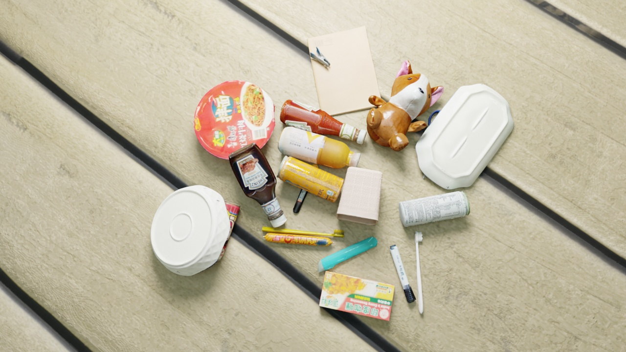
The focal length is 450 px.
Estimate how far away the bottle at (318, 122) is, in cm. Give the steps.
Edge pixels: (280, 110), (365, 137)
Actual span across the view ≈ 20.9 cm
Span in the image = √((365 - 280)² + (137 - 110)²) = 89 px
Depth = focal length × actual span / span in the image = 450 × 20.9 / 89 = 105.7 cm
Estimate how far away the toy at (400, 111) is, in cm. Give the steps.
Edge pixels: (428, 79), (370, 137)
Actual span across the view ≈ 18.6 cm
Span in the image = √((428 - 370)² + (137 - 79)²) = 82 px
Depth = focal length × actual span / span in the image = 450 × 18.6 / 82 = 102.1 cm
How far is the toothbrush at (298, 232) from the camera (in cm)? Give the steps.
Edge pixels: (262, 230), (344, 233)
Actual span across the view ≈ 18.9 cm
Span in the image = √((344 - 262)² + (233 - 230)²) = 82 px
Depth = focal length × actual span / span in the image = 450 × 18.9 / 82 = 103.7 cm
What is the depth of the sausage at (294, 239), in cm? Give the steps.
Edge pixels: (264, 237), (332, 242)
Actual span across the view ≈ 15.7 cm
Span in the image = √((332 - 264)² + (242 - 237)²) = 68 px
Depth = focal length × actual span / span in the image = 450 × 15.7 / 68 = 103.9 cm
